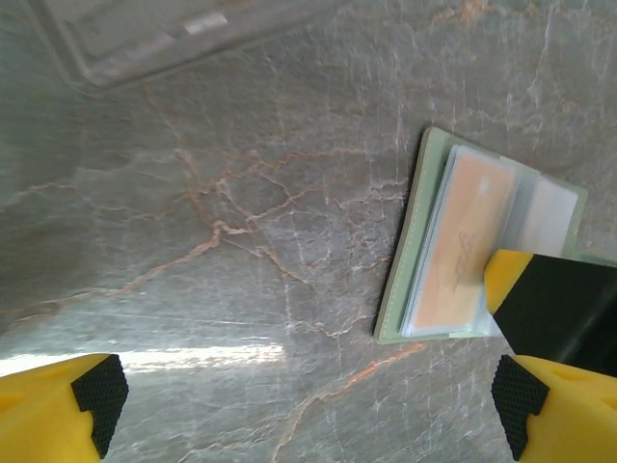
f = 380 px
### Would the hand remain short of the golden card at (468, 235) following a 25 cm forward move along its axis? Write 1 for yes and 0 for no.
0

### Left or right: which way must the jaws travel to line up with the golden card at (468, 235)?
Right

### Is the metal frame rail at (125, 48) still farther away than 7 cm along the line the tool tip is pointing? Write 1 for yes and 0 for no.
0

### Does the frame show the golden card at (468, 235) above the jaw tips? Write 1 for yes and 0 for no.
1

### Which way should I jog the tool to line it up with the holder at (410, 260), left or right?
Right

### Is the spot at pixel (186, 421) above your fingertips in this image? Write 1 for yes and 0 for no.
0

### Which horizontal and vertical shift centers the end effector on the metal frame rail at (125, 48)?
Left by 5.4 cm / up by 7.2 cm

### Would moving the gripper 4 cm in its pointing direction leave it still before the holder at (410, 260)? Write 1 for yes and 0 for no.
1

